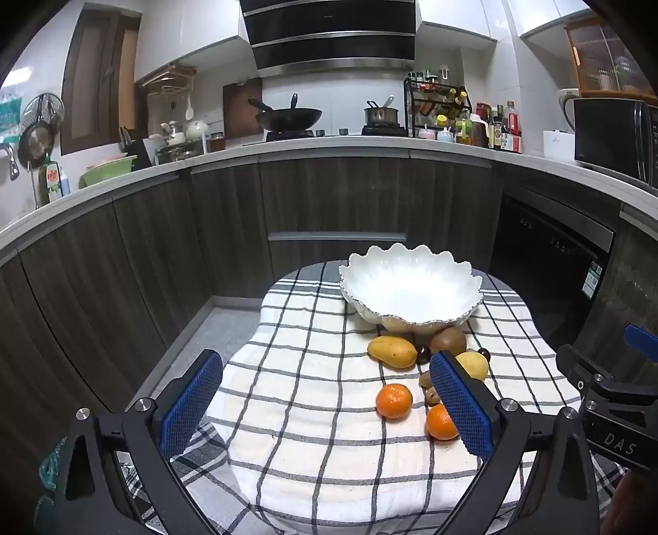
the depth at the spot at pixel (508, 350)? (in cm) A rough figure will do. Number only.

34

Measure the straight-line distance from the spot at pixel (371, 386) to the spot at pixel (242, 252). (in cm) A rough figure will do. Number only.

95

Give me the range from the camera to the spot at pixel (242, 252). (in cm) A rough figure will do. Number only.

112

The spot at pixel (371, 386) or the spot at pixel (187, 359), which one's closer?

spot at pixel (371, 386)

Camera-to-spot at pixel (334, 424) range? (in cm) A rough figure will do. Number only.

27

